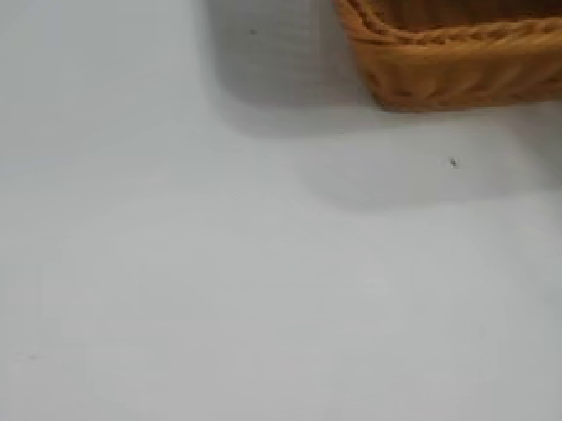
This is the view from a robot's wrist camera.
1. Does the spot at (254, 371) lie farther from the camera than the spot at (220, 9)? (Y/N)
N
2. What distance separates the spot at (81, 17) from the spot at (480, 272)?
0.257 m
3. Find how much deeper the spot at (81, 17) is than the spot at (480, 272) in this image.
0.093 m
4. 0.69 m: is the spot at (19, 10) farther than that from the camera? (Y/N)
N
5. What distance is the spot at (109, 131) from the camera at?
0.433 m
